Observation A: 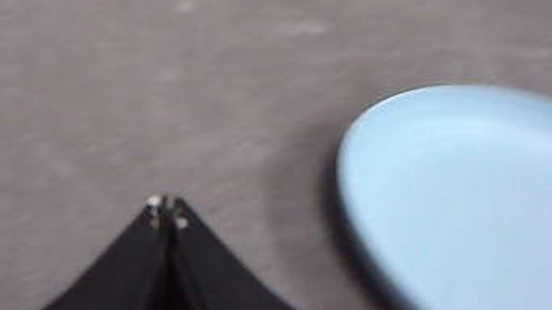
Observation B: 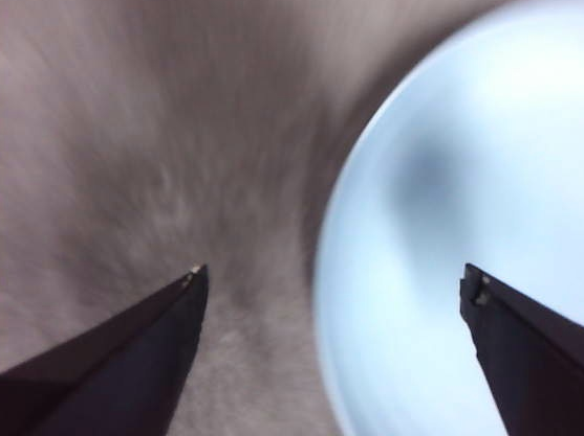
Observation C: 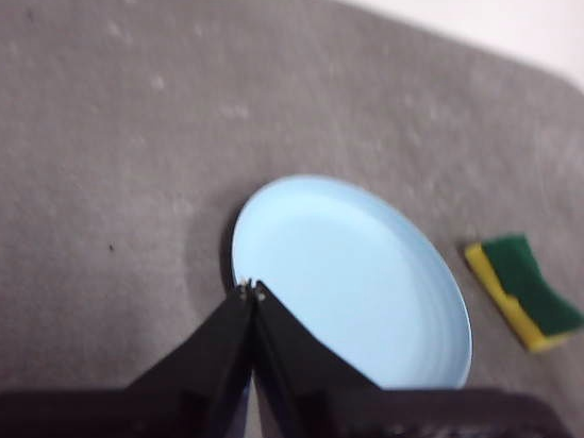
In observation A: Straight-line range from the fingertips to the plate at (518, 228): 10 in.
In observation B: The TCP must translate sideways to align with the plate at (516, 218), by 3 in right.
